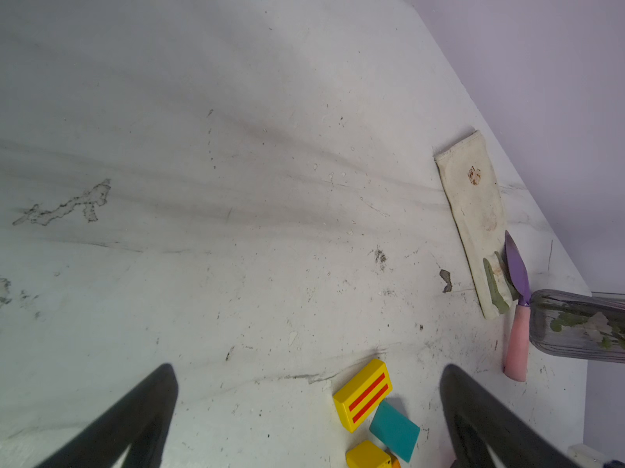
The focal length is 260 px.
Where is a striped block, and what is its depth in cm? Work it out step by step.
Pixel: (366, 390)
Endpoints: (339, 417), (387, 370)
Size in the image = sqrt((387 - 339)^2 + (417 - 370)^2) = 67 px
Actual size: about 6.0 cm
Distance = focal length * actual size / size in the image = 260 * 6.0 / 67 = 23.3 cm
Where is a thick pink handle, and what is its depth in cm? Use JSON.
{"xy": [515, 369], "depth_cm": 38.4}
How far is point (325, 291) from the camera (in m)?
0.24
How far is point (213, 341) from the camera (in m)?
0.19
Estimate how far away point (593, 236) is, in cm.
55.1
